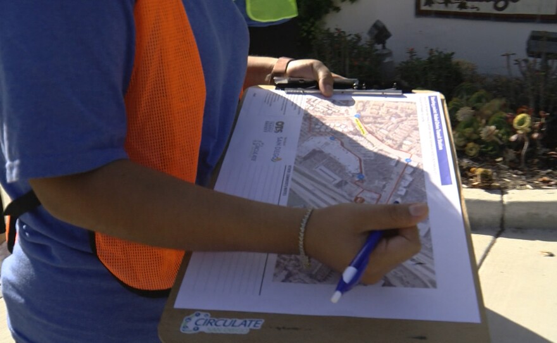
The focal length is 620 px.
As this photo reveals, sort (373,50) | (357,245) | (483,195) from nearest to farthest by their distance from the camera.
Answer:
(357,245) → (483,195) → (373,50)

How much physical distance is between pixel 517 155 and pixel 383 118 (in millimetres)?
3010

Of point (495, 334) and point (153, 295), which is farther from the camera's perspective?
point (495, 334)

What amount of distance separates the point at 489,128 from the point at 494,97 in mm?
755

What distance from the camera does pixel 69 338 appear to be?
4.11 feet

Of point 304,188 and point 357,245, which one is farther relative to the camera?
point 304,188

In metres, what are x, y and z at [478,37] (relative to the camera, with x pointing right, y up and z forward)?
(1.64, 1.10, 5.10)

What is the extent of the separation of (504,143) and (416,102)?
9.39 feet

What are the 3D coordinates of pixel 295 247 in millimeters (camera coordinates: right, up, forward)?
(26, -119, 974)

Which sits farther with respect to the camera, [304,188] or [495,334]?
[495,334]

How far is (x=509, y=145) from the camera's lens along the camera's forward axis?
414 cm

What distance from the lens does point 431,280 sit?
40.9 inches

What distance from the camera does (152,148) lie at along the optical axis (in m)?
1.09

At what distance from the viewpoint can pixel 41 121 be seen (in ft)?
2.89

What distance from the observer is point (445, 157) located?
4.26ft

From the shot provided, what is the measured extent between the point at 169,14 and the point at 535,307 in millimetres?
2689

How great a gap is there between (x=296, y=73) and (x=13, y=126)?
3.05ft

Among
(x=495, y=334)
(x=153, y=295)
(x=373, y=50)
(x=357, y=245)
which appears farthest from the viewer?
(x=373, y=50)

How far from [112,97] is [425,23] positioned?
4684mm

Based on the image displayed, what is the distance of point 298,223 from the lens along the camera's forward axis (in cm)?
97

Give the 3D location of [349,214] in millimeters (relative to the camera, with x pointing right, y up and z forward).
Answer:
(108, -66, 948)

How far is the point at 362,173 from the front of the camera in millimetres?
1259

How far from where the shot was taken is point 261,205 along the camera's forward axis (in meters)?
0.98
